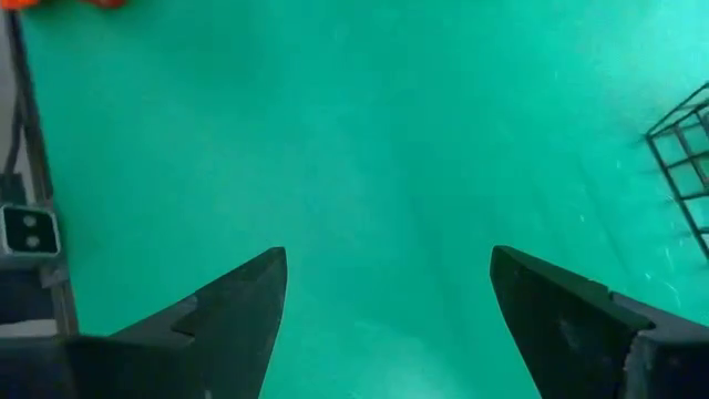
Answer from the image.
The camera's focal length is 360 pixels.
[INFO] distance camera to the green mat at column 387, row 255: 31 centimeters.
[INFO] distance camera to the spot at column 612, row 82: 33 centimeters.
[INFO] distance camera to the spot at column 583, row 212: 31 centimeters.
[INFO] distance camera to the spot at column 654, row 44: 34 centimeters.
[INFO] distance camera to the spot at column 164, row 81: 37 centimeters.
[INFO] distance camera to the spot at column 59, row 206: 35 centimeters.
